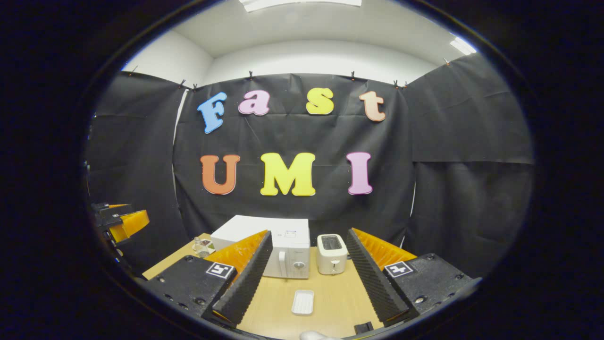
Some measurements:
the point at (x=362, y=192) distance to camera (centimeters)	96.9
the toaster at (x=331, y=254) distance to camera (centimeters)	56.2
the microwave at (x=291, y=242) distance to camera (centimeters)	52.8
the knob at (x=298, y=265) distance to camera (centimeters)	50.4
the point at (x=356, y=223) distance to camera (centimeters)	97.2
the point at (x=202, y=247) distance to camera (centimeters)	48.5
